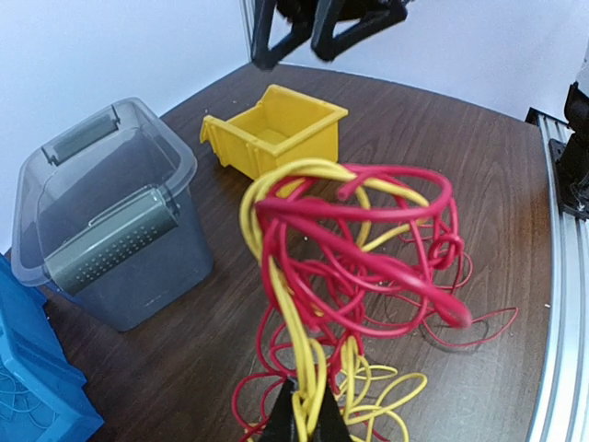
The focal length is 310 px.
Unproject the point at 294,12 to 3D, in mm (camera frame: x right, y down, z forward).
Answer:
(-6, -159, 188)

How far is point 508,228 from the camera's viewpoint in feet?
1.033

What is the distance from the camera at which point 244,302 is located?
11.14 inches

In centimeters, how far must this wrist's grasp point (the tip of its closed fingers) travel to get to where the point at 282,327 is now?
16.0

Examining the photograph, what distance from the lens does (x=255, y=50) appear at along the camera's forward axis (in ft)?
0.584

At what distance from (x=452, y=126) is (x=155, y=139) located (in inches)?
17.72

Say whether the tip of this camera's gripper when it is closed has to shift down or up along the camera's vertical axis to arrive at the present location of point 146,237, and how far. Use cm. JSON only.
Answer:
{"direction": "up", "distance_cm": 4.9}

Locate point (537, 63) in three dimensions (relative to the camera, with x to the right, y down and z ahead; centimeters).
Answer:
(46.6, -32.9, 43.0)

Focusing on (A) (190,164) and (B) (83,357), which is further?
(B) (83,357)

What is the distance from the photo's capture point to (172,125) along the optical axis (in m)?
0.526

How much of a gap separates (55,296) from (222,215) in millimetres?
242

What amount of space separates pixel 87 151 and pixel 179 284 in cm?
22.6

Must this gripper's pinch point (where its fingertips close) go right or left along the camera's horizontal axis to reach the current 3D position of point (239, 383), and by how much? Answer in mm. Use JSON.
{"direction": "left", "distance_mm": 53}

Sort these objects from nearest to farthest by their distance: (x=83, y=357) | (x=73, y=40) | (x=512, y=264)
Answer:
(x=83, y=357) < (x=512, y=264) < (x=73, y=40)

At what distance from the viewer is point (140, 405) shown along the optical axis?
0.218 meters

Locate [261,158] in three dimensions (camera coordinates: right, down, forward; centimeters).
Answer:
(-4.4, -7.7, 32.7)

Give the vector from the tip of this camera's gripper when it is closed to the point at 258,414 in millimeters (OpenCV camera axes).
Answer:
(-36, 93, 122)

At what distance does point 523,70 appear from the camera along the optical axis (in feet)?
1.501

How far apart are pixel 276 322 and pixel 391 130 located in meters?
0.346

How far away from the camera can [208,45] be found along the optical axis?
0.624 m

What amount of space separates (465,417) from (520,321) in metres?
0.111

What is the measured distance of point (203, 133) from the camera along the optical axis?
40.3 cm

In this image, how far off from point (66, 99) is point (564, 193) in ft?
2.647

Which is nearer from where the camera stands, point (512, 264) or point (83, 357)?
point (83, 357)

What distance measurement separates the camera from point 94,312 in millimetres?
220

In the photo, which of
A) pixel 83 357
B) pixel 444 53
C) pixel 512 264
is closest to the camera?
pixel 83 357
